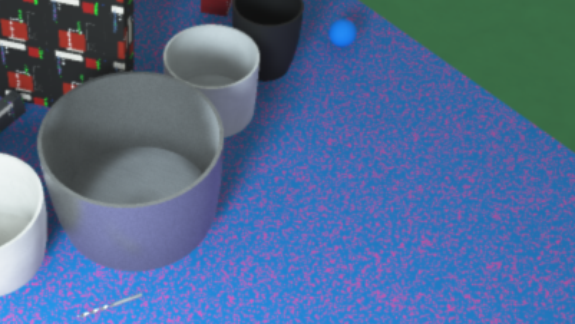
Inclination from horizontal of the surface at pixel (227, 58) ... 88°
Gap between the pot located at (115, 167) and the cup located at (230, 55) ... 2.4 cm
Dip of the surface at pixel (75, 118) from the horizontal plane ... 89°
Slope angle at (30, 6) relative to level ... 80°
